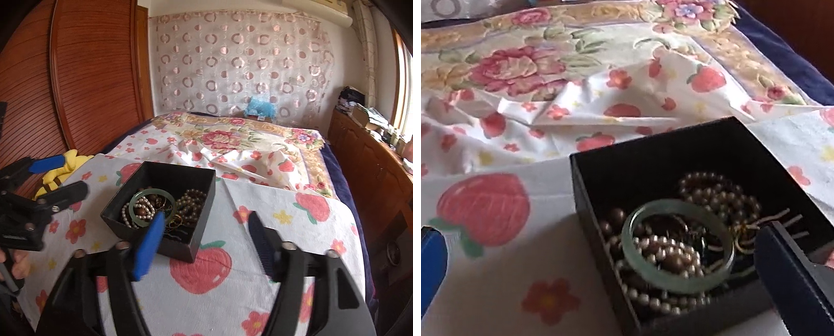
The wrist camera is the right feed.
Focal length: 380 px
**Measure how much further back the floral-quilted bed at x=540, y=64 is relative to the spot at x=762, y=155. In millimeters, please.**
773 mm

**Estimate how far from the lens the spot at x=615, y=233 is. In millimeters, please.**
242 mm

**Looking at this photo, what's the depth of the spot at x=642, y=168? In millimeters, please.**
271 mm

**how far between the floral-quilted bed at x=540, y=64 and the spot at x=642, y=168
In millimeters, please.**
848 mm

**Work out whether the spot at x=551, y=20 or the spot at x=742, y=332 is the more distant one.**
The spot at x=551, y=20

**Report the depth value at the spot at x=569, y=49. In millimeters, please.**
1089 mm

